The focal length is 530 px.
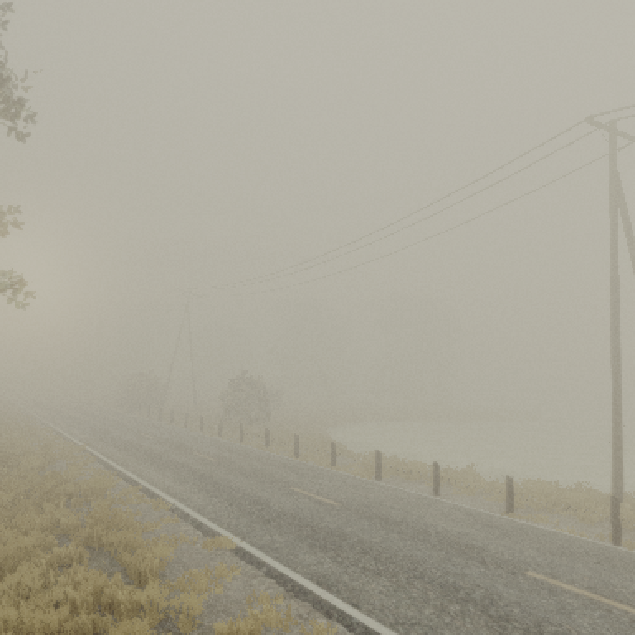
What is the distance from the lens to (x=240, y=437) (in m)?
27.4

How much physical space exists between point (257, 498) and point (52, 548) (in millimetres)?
5622

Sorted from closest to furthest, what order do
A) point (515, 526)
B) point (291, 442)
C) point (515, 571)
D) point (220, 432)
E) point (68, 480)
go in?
point (515, 571) → point (515, 526) → point (68, 480) → point (291, 442) → point (220, 432)

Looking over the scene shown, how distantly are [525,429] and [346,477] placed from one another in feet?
114

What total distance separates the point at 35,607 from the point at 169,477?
9.56 meters

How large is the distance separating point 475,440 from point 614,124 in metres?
24.0

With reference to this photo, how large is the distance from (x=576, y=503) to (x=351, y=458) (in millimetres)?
10021

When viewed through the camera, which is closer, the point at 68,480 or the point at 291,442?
the point at 68,480

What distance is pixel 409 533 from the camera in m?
11.9

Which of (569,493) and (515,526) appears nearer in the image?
(515,526)

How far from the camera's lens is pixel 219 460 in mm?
20007

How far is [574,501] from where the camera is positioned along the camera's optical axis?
16.5 meters

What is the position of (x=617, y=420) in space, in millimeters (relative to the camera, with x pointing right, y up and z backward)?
(8957, -3181, -17876)

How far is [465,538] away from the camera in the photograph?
11808 mm

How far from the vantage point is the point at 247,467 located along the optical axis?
18.9m

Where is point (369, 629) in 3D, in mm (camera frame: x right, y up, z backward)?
(655, -4324, -7537)

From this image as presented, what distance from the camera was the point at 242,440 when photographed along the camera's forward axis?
2741 cm

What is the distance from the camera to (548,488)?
17.3m

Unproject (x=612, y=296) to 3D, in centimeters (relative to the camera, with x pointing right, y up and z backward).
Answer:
(912, 64, -1848)

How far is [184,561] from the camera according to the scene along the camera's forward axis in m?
9.88

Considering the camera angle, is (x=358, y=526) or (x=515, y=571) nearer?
(x=515, y=571)

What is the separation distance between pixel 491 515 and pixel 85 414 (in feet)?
107

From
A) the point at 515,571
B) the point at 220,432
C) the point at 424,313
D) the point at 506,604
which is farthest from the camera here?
the point at 424,313
